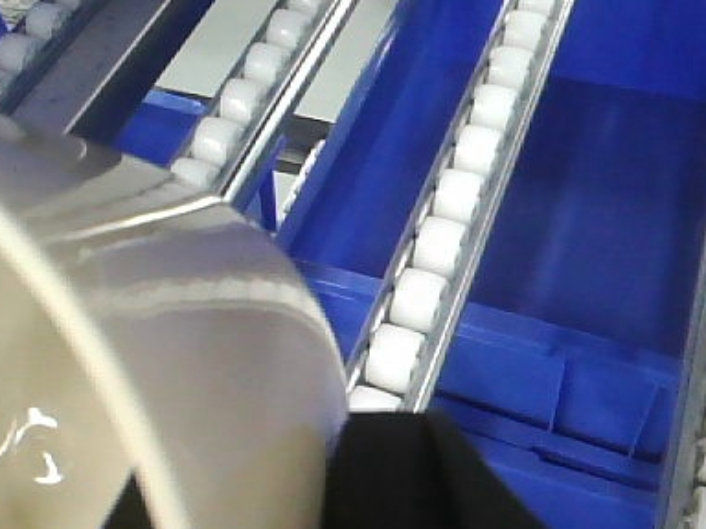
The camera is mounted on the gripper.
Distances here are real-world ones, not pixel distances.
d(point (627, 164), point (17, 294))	87.2cm.
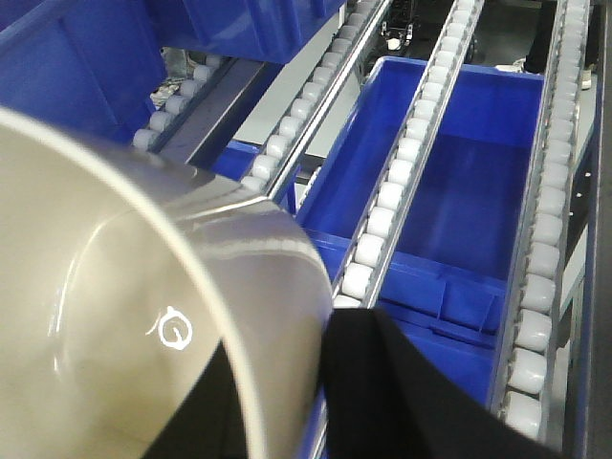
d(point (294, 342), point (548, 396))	34.9cm.
